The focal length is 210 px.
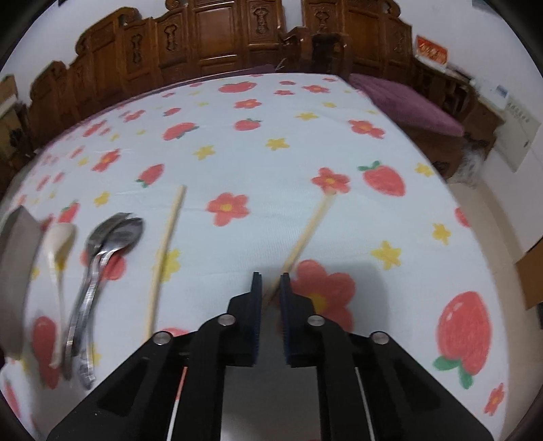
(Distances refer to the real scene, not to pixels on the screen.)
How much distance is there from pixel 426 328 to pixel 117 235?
0.815 ft

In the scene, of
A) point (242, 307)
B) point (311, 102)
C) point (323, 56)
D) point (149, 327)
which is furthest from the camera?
point (323, 56)

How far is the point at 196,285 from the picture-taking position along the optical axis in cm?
13.0

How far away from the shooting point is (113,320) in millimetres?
111

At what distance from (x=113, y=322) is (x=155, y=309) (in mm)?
42

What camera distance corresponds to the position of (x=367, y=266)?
0.134 m

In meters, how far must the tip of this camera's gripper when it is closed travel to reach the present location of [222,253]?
0.042

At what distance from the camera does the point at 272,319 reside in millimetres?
117

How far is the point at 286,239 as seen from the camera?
0.488ft

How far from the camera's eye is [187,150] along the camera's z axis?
0.220m

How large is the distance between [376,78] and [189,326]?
1.282 meters

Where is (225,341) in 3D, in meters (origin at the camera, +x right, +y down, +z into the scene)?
(-0.017, 0.042, 0.069)

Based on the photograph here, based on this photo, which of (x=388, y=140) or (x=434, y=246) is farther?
(x=388, y=140)

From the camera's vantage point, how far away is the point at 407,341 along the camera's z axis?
3.98 inches

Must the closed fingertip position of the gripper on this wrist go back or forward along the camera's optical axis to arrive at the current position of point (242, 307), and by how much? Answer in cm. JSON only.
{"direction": "back", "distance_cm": 4.0}

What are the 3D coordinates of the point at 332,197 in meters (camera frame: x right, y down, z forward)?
(0.053, -0.026, 0.171)

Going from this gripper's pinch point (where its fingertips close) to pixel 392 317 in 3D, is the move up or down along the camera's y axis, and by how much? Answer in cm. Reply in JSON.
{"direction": "down", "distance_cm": 2.2}

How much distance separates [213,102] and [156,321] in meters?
0.342

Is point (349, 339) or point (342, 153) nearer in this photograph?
point (349, 339)

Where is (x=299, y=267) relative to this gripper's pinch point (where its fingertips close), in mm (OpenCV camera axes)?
(18, -11, 7)

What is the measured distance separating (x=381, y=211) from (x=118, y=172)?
0.299 m

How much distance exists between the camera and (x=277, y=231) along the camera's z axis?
15.2 cm

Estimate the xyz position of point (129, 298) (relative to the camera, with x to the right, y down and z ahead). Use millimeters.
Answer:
(-104, 51, 123)

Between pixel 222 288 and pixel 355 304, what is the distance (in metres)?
0.086

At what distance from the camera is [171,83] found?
32.84 inches

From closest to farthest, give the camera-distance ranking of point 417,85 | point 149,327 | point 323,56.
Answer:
point 149,327
point 323,56
point 417,85

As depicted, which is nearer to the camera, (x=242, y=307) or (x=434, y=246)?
(x=242, y=307)
